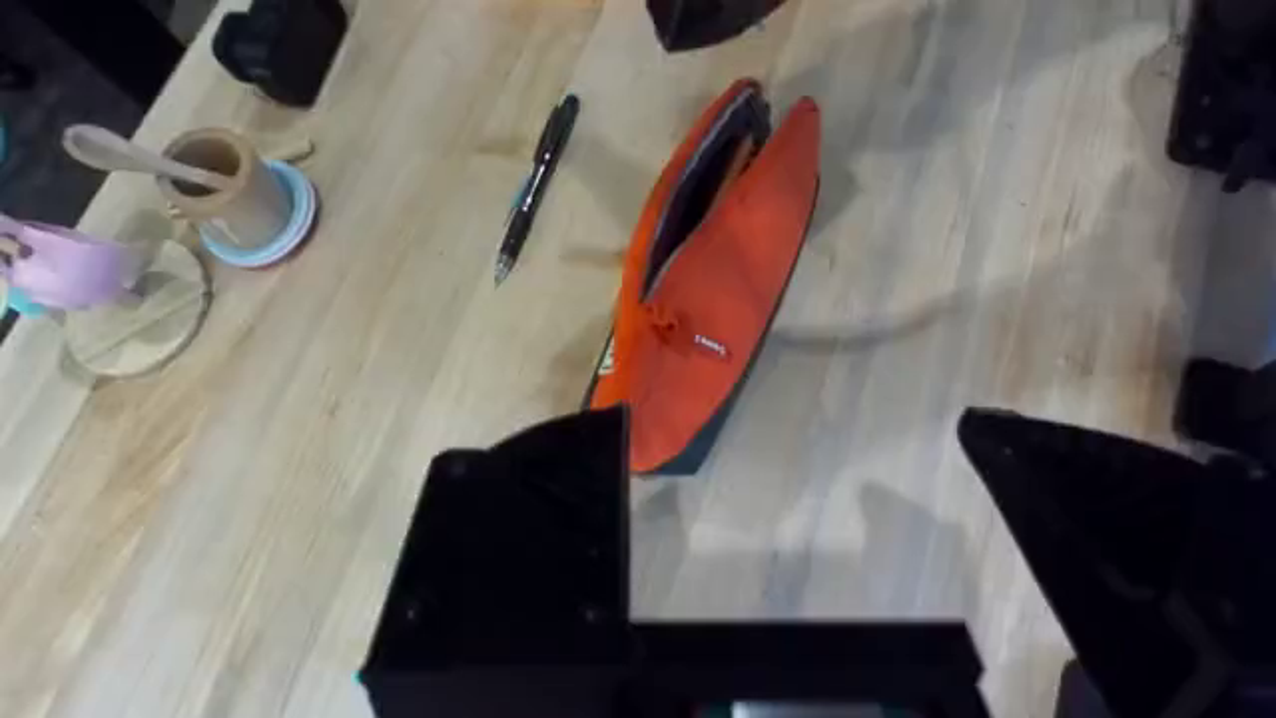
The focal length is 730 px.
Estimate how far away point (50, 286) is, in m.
0.386
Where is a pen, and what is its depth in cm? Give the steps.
Pixel: (561, 122)
Opposite edges: (494, 280), (572, 95)
Apparent size = sqrt((572 - 494)**2 + (280 - 95)**2) = 201 px
Actual size ~ 14.2 cm
Distance from the camera = focal length * actual size / apparent size = 730 * 14.2 / 201 = 51.6 cm
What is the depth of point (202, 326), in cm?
49.1
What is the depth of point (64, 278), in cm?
38.8
